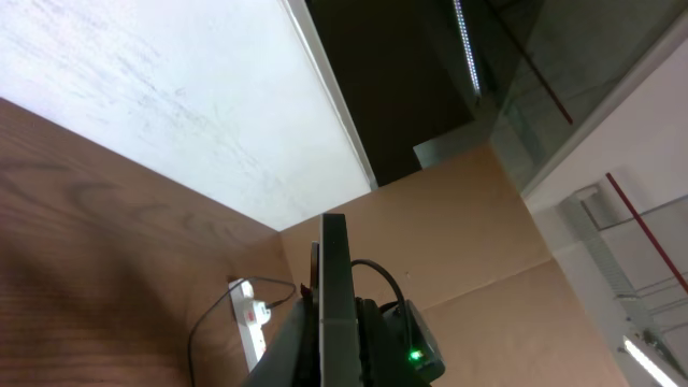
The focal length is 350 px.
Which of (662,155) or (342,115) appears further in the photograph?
(662,155)

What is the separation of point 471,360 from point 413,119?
0.696 m

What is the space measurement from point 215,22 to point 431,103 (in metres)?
0.712

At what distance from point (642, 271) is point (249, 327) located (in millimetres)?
3200

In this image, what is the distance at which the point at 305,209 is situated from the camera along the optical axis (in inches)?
44.95

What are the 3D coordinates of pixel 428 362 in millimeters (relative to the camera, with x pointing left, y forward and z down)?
(-71, 304, 148)

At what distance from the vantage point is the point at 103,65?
429 mm

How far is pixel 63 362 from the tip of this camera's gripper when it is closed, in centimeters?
42.4

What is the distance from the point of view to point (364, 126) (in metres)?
0.961

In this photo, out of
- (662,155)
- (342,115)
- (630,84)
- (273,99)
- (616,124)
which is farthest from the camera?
(662,155)

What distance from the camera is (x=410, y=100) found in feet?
3.143

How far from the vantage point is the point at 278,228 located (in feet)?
3.972

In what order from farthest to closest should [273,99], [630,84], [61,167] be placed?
[630,84] → [273,99] → [61,167]

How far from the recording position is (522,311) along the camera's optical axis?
37.40 inches

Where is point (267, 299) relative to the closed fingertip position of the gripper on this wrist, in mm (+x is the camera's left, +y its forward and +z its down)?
(209, 823, 244)

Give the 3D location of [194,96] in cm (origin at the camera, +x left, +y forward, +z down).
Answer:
(23.3, 53.0, -14.9)

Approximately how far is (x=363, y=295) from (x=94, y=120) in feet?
2.638

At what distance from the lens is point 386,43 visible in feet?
2.479

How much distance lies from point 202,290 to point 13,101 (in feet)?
1.309

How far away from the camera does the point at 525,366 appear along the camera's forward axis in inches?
35.65

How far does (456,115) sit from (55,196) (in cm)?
103.8

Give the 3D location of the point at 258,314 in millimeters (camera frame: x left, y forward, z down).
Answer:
(182, 717, 248)

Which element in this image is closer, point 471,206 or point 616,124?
point 471,206

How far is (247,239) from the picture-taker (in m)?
0.958

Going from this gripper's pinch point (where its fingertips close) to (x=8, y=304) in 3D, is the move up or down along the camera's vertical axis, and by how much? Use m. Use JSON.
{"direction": "down", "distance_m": 0.074}

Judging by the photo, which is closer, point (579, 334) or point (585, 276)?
point (579, 334)

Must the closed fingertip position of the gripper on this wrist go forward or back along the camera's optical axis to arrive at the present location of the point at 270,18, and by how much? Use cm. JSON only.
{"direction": "forward", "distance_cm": 36.1}
